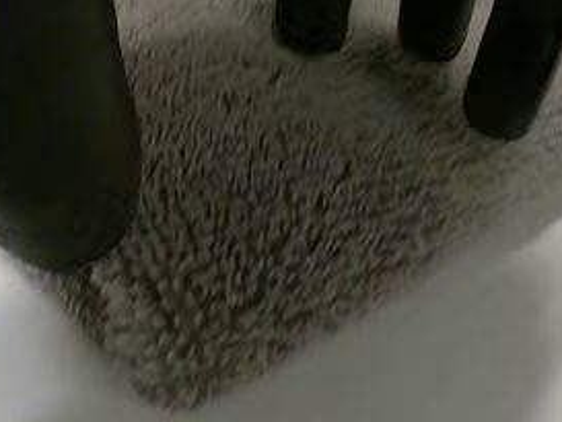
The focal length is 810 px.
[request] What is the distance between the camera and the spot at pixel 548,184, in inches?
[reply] 8.4 in.
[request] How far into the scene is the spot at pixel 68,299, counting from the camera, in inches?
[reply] 5.6 in.
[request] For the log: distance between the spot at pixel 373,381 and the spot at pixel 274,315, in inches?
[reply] 0.9 in.
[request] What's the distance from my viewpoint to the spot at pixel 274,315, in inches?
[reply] 6.1 in.
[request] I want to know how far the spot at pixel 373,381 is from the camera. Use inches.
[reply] 5.9 in.
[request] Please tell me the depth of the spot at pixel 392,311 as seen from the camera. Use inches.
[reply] 6.5 in.
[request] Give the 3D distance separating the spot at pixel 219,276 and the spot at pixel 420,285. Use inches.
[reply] 1.8 in.
